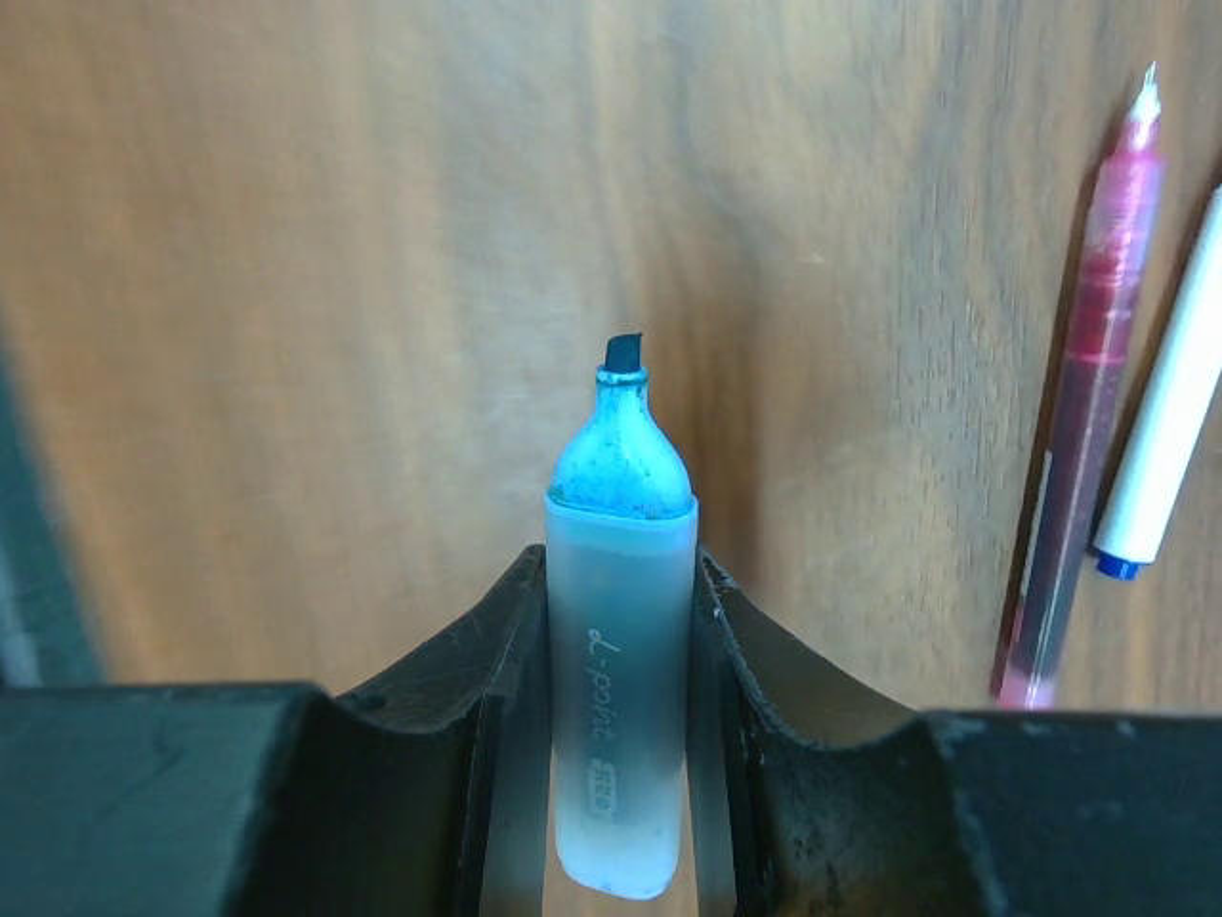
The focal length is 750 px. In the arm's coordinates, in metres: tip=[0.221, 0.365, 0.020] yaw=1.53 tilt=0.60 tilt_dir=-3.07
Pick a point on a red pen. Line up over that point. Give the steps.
Red pen: pixel (1131, 172)
Where the gripper would land: (619, 560)
Gap right in the image ~ 0.085 m
Gap up in the image ~ 0.072 m
Image right, in the arm's axes = (cos(yaw), sin(yaw)) = (cos(1.53), sin(1.53)) = (0.041, 0.999)
Image up, in the arm's axes = (-sin(yaw), cos(yaw)) = (-0.999, 0.041)
Move = gap right * image right + gap up * image up = 0.085 * (0.041, 0.999) + 0.072 * (-0.999, 0.041) = (-0.068, 0.088) m
Goal = tip + move = (0.221, 0.365) + (-0.068, 0.088) = (0.153, 0.453) m
Distance to move = sqrt((-0.068)**2 + 0.088**2) = 0.111 m
Lined up before moving (within 0.02 m)? 0.111 >= 0.02, so no
